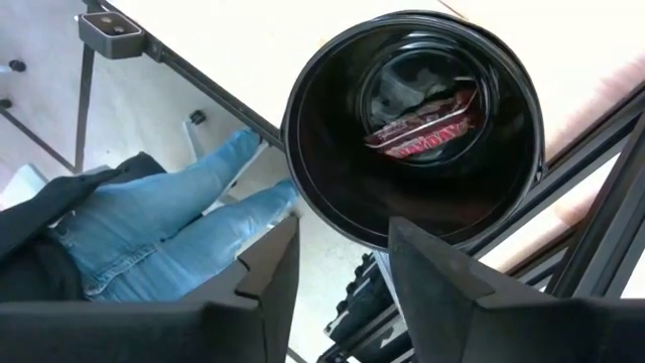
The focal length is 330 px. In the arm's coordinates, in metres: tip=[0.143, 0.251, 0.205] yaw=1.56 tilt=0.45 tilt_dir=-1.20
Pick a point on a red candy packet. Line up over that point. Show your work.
Red candy packet: pixel (439, 121)
Spot straight below the gripper: (436, 88)
Offset right in the picture ≈ 0.009 m
Offset up in the picture ≈ -0.021 m
Picture right, in the arm's axes = (cos(yaw), sin(yaw)) = (cos(1.56), sin(1.56)) = (0.011, 1.000)
Picture up, in the arm's axes = (-sin(yaw), cos(yaw)) = (-1.000, 0.011)
Move = offset right · picture right + offset up · picture up = 0.009 · (0.011, 1.000) + (-0.021) · (-1.000, 0.011) = (0.021, 0.009) m
New position = tip + move = (0.143, 0.251) + (0.021, 0.009) = (0.164, 0.260) m
Distance to move = √(0.021² + 0.009²) = 0.023 m
Lined up before the move (within 0.02 m)? 0.023 ≥ 0.02, so no
